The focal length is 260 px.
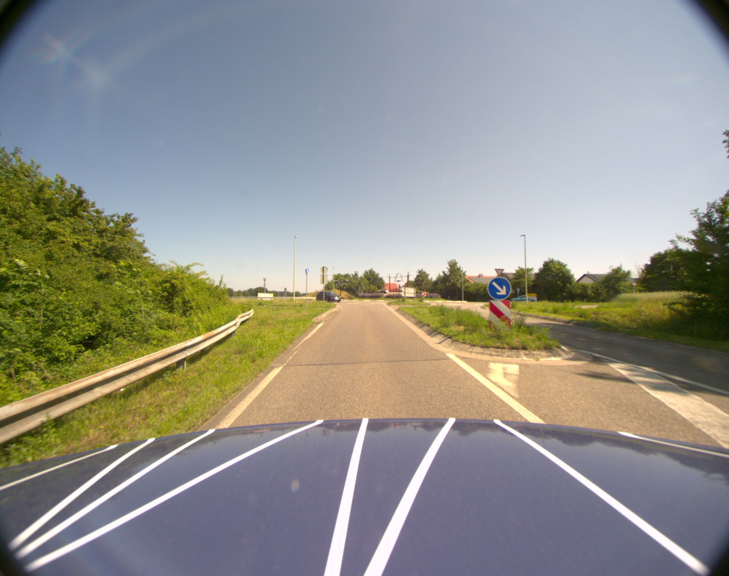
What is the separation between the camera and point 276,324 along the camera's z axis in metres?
12.0

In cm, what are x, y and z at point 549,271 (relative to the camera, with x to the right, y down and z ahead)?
(3668, -388, 5128)

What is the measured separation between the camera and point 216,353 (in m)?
6.69

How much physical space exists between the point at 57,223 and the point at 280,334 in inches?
492

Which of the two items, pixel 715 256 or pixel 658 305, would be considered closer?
pixel 715 256

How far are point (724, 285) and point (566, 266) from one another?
47.2 metres

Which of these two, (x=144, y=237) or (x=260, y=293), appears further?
(x=260, y=293)

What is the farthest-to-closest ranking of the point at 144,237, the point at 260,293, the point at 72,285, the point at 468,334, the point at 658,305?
the point at 260,293 > the point at 144,237 > the point at 658,305 > the point at 72,285 > the point at 468,334

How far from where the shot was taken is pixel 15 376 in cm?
452

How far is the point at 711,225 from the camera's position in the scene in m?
10.7

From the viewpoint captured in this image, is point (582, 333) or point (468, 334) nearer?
point (468, 334)

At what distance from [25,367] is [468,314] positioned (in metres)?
11.4

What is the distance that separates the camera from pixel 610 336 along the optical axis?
28.4 ft

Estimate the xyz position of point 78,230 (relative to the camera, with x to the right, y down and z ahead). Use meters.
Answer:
(-13.32, -2.80, 11.86)

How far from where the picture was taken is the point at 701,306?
1112 centimetres

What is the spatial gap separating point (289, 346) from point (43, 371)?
15.4ft

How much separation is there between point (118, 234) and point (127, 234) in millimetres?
4152

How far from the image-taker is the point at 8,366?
3.78 meters

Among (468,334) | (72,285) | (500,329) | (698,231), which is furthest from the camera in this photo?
(698,231)

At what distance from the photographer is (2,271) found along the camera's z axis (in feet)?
19.1

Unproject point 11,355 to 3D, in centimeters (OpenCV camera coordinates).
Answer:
(-606, 110, 439)

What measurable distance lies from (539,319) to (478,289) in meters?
50.6

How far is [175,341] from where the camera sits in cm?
880
